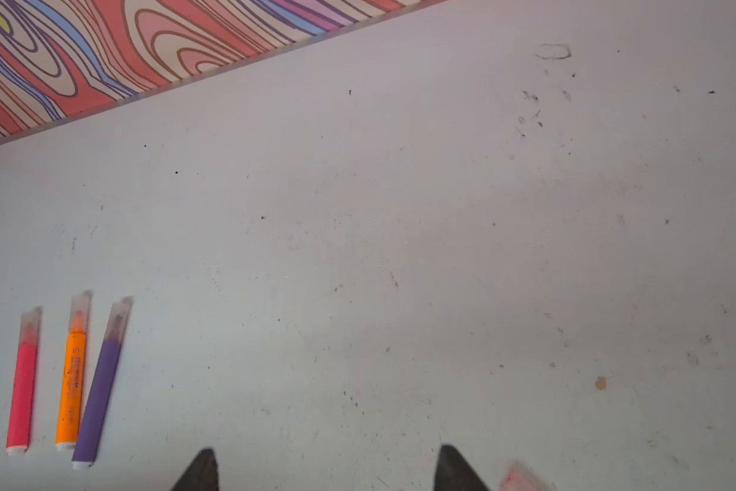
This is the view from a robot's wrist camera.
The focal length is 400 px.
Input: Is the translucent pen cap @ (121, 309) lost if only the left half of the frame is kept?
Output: no
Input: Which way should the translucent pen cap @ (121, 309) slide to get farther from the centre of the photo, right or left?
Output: left
